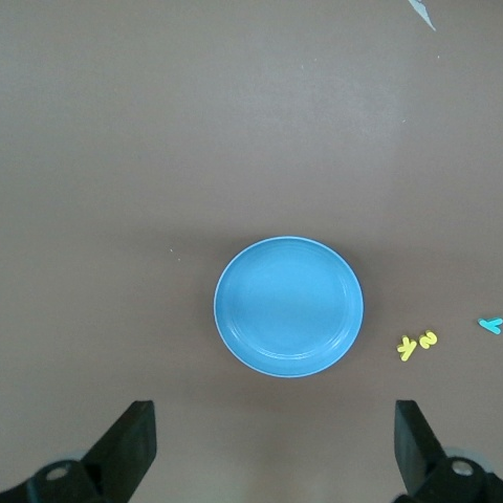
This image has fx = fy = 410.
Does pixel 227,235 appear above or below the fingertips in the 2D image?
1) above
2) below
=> 1) above
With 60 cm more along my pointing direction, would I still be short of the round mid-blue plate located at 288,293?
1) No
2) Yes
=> 1) No
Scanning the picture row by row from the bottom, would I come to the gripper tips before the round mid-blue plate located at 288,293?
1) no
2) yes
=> 2) yes
